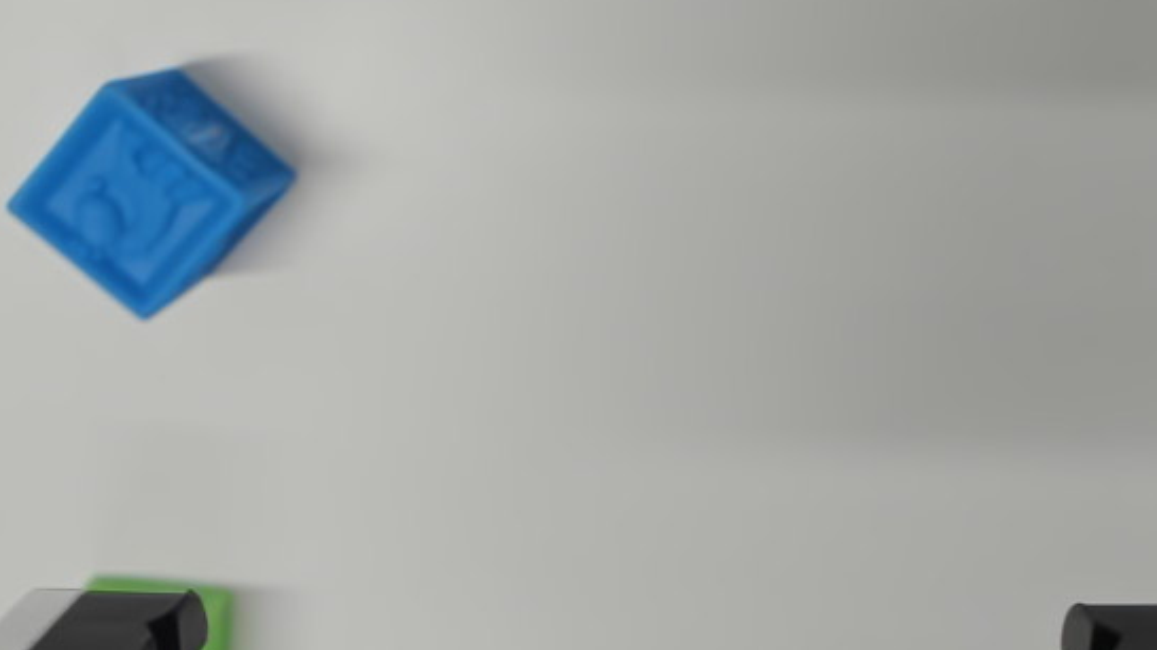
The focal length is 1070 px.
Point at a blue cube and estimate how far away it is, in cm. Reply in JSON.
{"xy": [149, 193], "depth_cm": 33.6}
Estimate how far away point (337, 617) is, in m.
0.439
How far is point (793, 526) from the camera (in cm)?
43.1
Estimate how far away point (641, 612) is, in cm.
44.1
